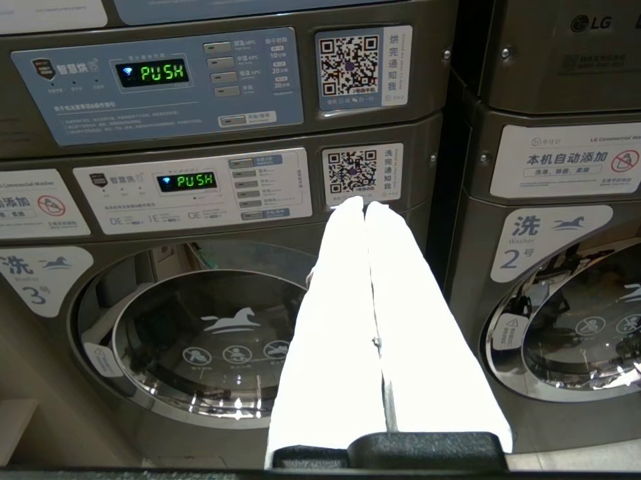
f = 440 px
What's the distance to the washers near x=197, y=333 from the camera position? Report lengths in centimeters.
78.1 centimeters
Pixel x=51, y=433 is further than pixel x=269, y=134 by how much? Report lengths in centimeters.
49.2 centimeters
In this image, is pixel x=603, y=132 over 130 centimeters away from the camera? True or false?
false
